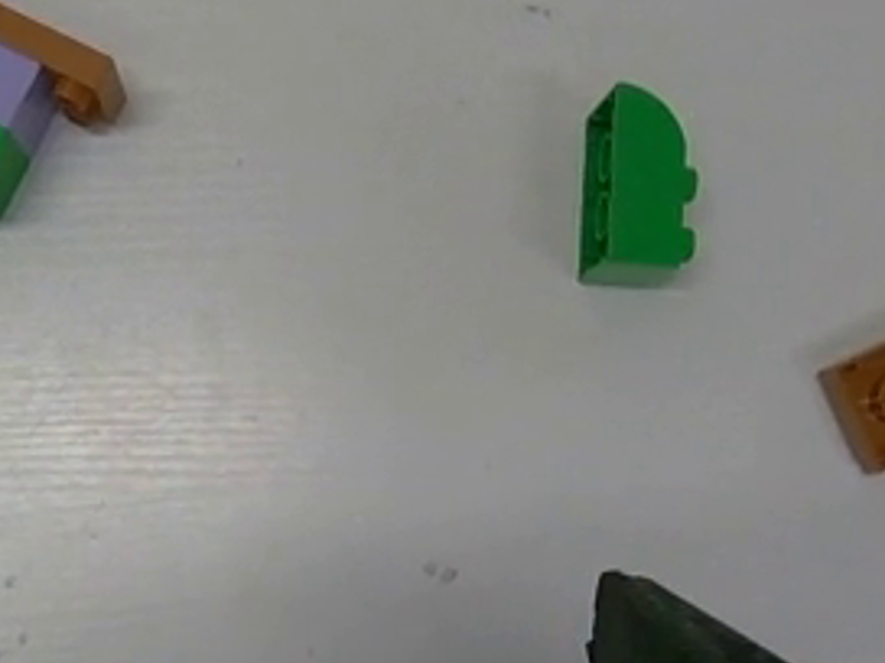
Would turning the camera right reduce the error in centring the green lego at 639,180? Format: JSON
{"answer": "yes"}

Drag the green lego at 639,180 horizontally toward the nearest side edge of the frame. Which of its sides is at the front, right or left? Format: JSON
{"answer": "right"}

